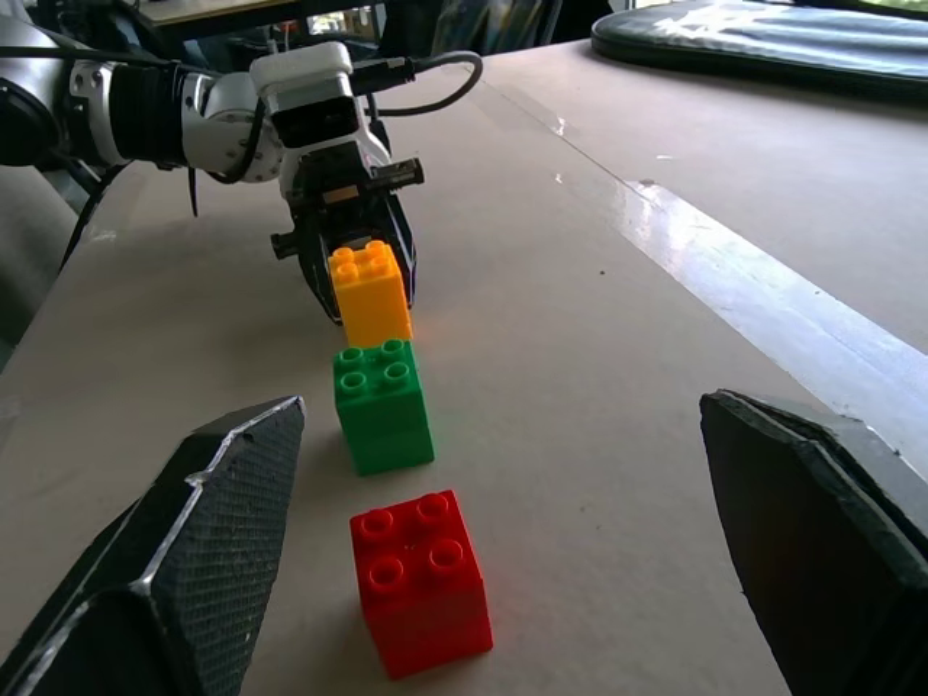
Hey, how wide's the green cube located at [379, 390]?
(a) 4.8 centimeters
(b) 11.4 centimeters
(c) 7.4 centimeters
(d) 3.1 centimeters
d

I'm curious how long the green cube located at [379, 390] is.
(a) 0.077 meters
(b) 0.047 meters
b

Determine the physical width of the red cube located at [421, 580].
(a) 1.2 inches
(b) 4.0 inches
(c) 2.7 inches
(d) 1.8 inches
a

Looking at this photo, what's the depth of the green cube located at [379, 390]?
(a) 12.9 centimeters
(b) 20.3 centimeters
b

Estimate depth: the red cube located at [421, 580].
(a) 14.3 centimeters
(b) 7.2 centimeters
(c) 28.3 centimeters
a

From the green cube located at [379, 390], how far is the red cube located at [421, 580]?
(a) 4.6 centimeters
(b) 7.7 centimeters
b

